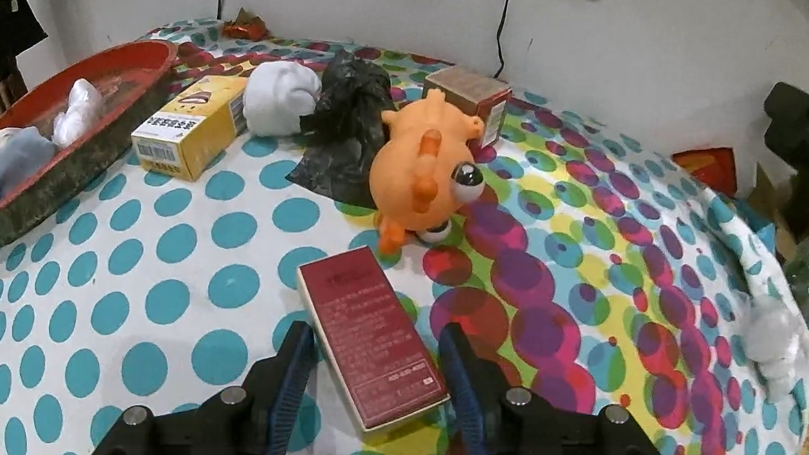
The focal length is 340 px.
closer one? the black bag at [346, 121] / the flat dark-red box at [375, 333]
flat dark-red box
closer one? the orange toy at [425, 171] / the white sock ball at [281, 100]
orange toy
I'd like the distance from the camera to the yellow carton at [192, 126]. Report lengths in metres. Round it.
0.18
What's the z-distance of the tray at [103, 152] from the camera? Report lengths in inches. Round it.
7
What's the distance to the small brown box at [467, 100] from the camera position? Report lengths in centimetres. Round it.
18
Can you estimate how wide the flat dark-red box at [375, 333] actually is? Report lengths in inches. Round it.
1
